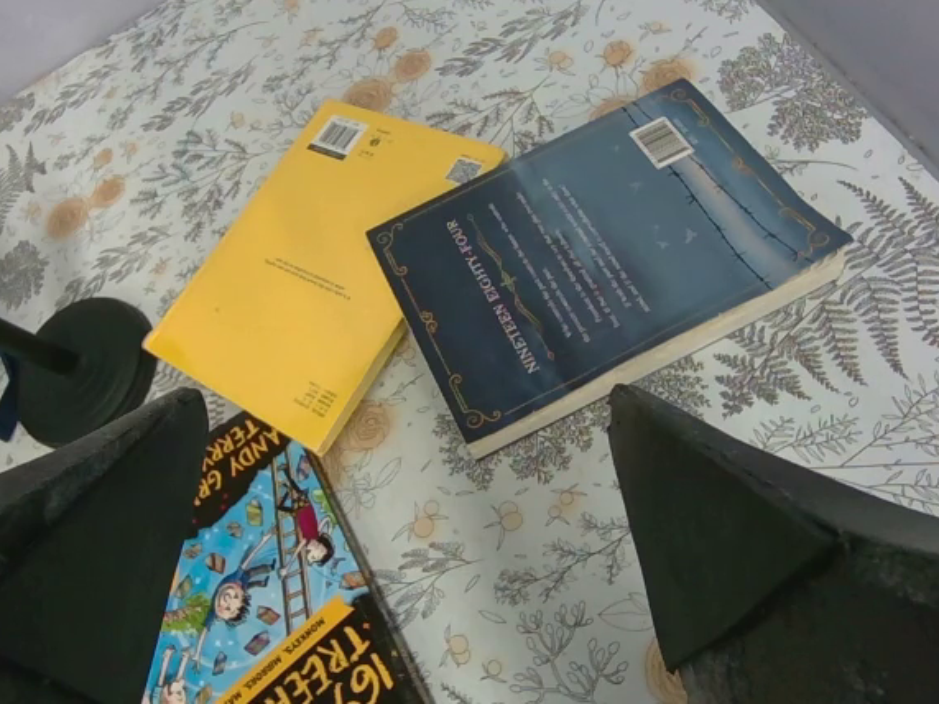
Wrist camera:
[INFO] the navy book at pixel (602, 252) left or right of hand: right
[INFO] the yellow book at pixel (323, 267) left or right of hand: left
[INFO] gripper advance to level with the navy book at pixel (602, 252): 18.6 centimeters
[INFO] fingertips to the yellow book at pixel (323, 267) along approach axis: 22.2 centimeters
